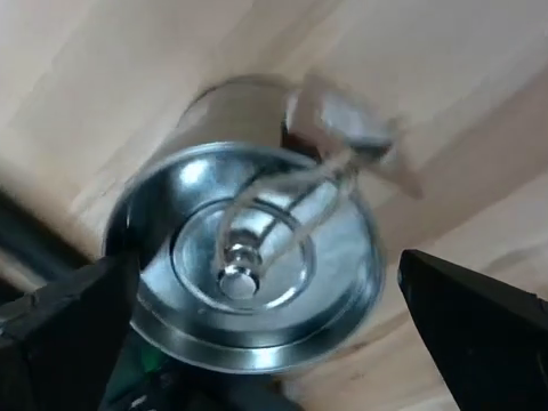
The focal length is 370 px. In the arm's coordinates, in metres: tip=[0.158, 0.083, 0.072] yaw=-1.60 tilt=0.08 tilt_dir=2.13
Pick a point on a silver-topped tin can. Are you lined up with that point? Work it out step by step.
Silver-topped tin can: pixel (246, 274)
Spot straight below the gripper: (271, 273)
Error right in the image ≈ -0.007 m
Error up in the image ≈ 0.006 m
Image right, in the arm's axes = (cos(yaw), sin(yaw)) = (cos(-1.60), sin(-1.60)) = (-0.029, -1.000)
Image up, in the arm's axes = (-sin(yaw), cos(yaw)) = (1.000, -0.029)
Move = error right × image right + error up × image up = -0.007 × (-0.029, -1.000) + 0.006 × (1.000, -0.029) = (0.006, 0.007) m
Target = tip + move = (0.158, 0.083) + (0.006, 0.007) = (0.164, 0.090) m
Length of the move = √(0.006² + 0.007²) = 0.009 m
Lined up (within 0.02 m)? 0.009 < 0.02, so yes
